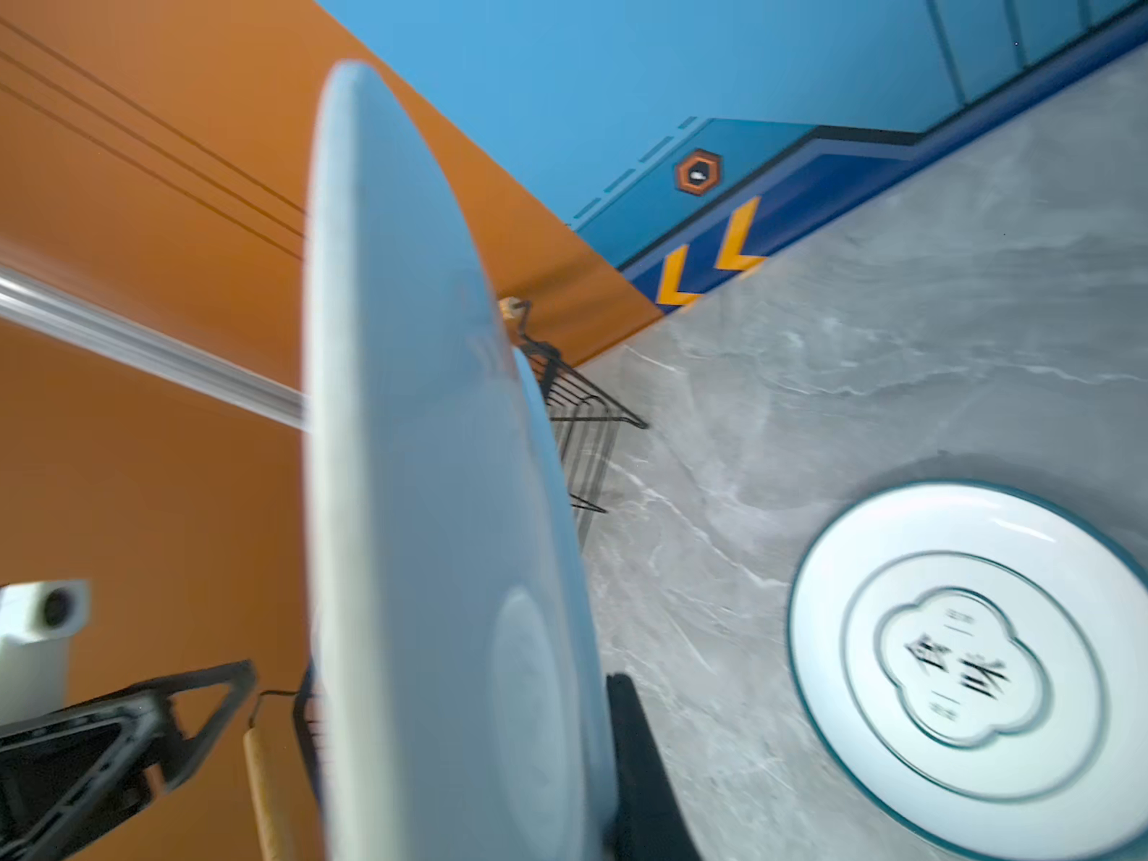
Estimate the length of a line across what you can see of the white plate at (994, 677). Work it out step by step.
True size: about 17.2 cm
Opposite edges: (904, 822), (1081, 528)
Size in pixels = sqrt((1081 - 904)^2 + (822 - 528)^2) = 343 px
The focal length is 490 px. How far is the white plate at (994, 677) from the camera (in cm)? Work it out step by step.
Distance = focal length * true size / size in pixels = 490 * 17.2 / 343 = 24.6 cm
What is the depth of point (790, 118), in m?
0.412
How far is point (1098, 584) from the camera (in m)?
0.245
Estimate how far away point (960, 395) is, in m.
0.331
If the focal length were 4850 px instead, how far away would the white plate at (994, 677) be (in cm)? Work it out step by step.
Distance = focal length * true size / size in pixels = 4850 * 17.2 / 343 = 243.2 cm
